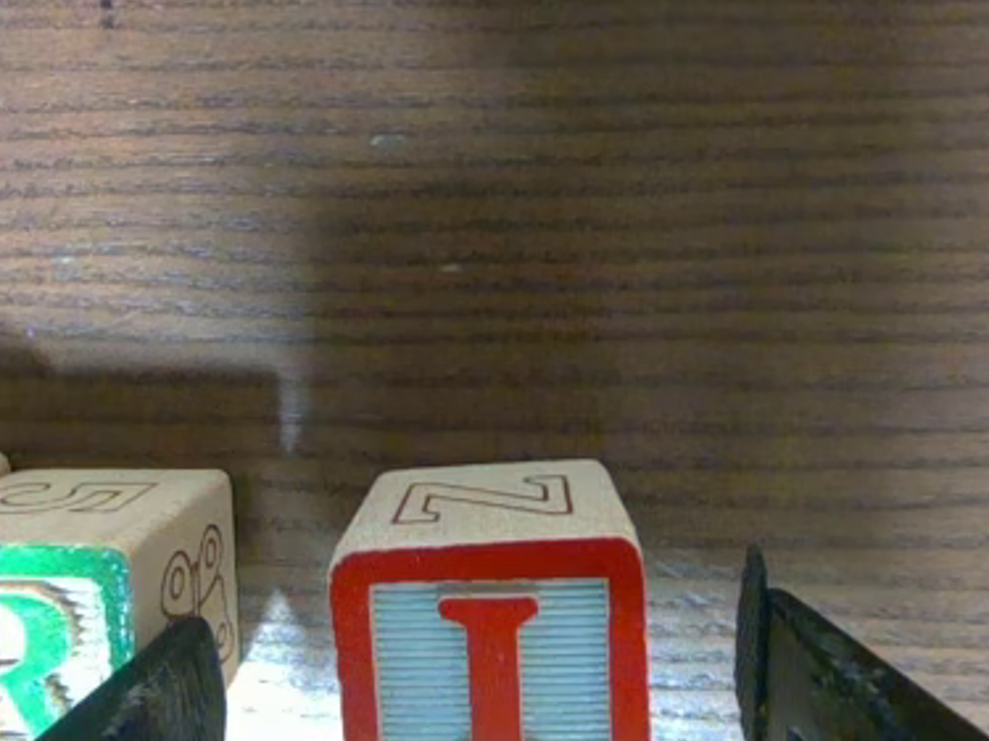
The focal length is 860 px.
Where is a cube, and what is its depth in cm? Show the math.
Position in the image: (486, 563)
Edges: (338, 653), (644, 640)
Size in pixels = √((644 − 338)² + (653 − 640)²) = 306 px
True size ≈ 2.9 cm
Depth = focal length × true size / size in pixels = 860 × 2.9 / 306 = 8.2 cm
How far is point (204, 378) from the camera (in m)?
0.11
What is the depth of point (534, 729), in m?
0.08
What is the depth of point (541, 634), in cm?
8.2
